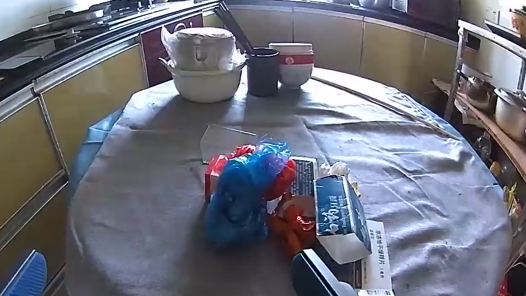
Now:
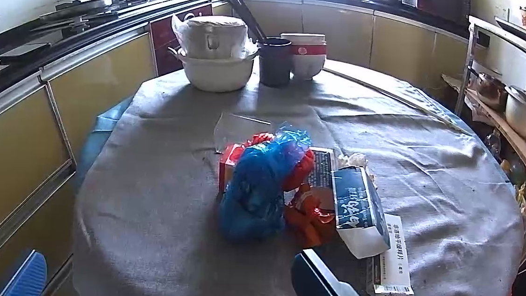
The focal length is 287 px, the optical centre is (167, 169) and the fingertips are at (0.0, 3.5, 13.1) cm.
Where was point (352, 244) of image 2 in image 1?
[333, 250]
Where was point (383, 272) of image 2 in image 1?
[364, 277]
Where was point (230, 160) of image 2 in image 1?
[214, 172]
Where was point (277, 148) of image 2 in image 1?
[257, 160]
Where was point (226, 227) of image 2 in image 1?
[211, 236]
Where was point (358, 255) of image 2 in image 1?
[339, 260]
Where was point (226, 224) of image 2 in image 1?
[210, 232]
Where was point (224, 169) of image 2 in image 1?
[209, 180]
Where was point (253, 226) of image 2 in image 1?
[236, 235]
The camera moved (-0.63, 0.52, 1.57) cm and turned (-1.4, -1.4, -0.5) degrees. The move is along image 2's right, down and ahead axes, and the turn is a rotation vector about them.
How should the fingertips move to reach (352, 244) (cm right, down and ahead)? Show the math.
In image 1: (333, 250)
Lens distortion: too large to triangulate
Estimated depth ≈ 22.8 cm
Right of the camera ≈ 17.8 cm
Down from the camera ≈ 7.2 cm
Offset = (right, down, depth) - fingertips = (17.8, 7.2, 22.8) - (0.0, 3.5, 13.1) = (17.8, 3.7, 9.7) cm
Would closing now pinch that exact spot? no
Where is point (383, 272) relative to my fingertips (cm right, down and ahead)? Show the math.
In image 1: (364, 277)
Lens distortion: too large to triangulate
Estimated depth ≈ 21.1 cm
Right of the camera ≈ 21.4 cm
Down from the camera ≈ 10.2 cm
Offset = (right, down, depth) - fingertips = (21.4, 10.2, 21.1) - (0.0, 3.5, 13.1) = (21.4, 6.7, 8.0) cm
Would closing now pinch that exact spot? no
